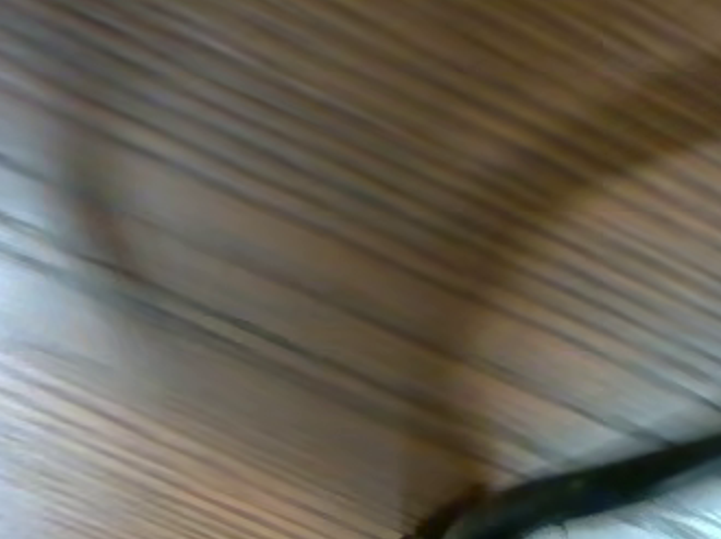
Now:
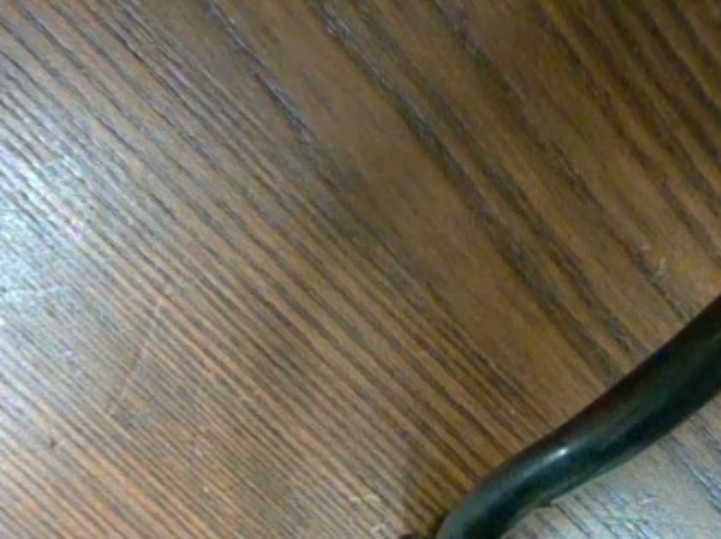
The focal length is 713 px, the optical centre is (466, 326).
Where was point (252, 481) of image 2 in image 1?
out of view
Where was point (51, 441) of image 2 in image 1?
out of view
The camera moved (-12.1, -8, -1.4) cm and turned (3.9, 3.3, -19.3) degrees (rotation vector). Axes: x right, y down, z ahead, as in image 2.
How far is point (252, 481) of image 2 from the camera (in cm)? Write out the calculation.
In image 1: out of view, so can't triangulate
Depth ≈ 9.9 cm
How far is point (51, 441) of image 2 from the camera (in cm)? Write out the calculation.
In image 1: out of view, so can't triangulate
Depth ≈ 10.3 cm
